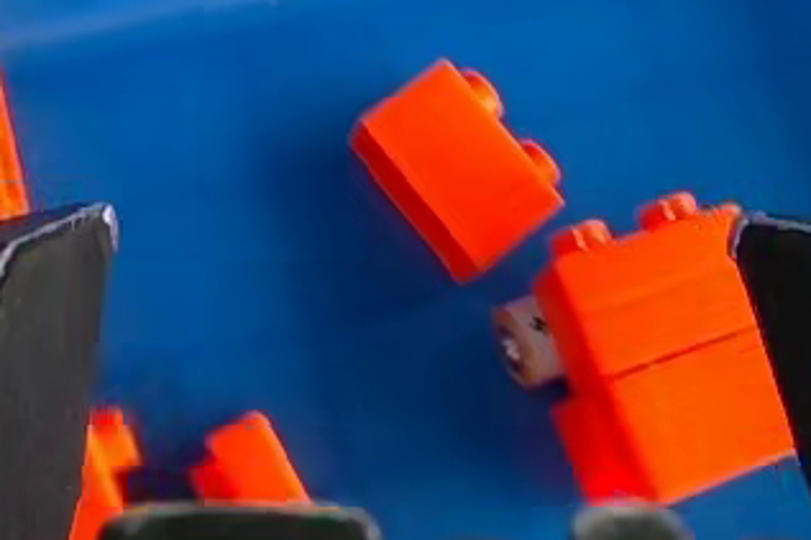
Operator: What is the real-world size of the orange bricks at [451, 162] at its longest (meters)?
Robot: ~0.030 meters
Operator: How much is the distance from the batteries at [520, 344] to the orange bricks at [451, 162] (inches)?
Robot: ~1.2 inches
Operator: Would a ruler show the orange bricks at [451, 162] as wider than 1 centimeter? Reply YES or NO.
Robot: YES
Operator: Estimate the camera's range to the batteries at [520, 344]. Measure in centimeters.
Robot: ~16.0 centimeters
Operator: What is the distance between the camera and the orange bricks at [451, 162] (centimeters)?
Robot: ~15.5 centimeters
